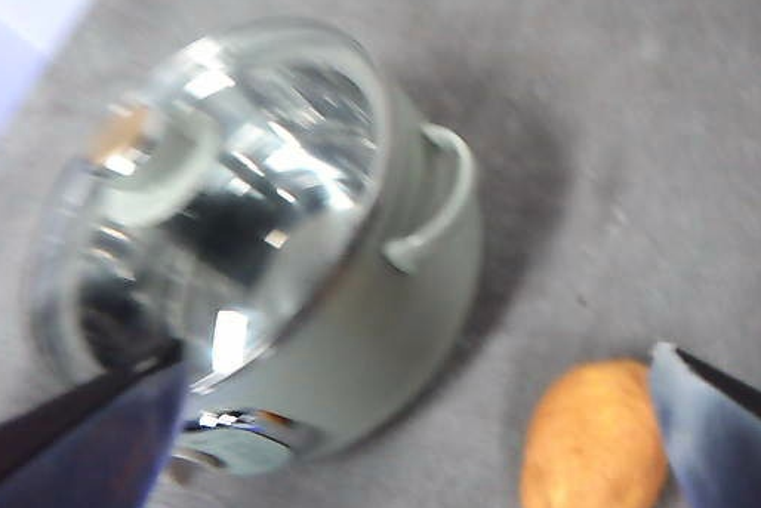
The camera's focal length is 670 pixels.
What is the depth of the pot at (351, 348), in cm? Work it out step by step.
Actual size ≈ 21.5 cm
Edge pixels: (104, 118), (412, 400)
Size in pixels = √((412 − 104)² + (400 − 118)²) = 418 px
Distance = focal length × actual size ÷ size in pixels = 670 × 21.5 ÷ 418 = 34.5 cm
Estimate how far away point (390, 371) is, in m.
0.342
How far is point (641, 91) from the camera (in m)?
0.429
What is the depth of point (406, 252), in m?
0.302
